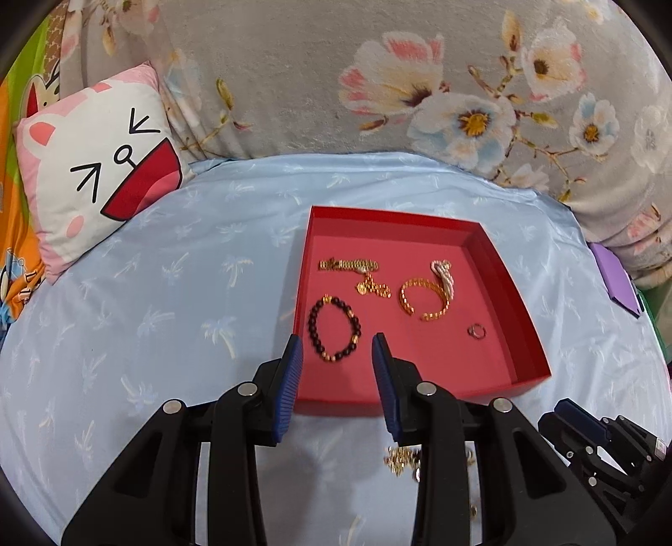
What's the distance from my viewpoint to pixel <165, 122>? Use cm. Estimated at 37.9 centimetres.
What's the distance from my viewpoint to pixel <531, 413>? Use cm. Estimated at 18.8 centimetres.
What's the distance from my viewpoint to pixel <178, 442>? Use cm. Estimated at 5.0 centimetres.
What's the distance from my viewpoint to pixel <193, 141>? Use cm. Estimated at 46.4 centimetres.
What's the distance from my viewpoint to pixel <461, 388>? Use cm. Estimated at 21.6 centimetres.
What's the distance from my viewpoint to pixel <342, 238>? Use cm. Estimated at 35.6 centimetres.
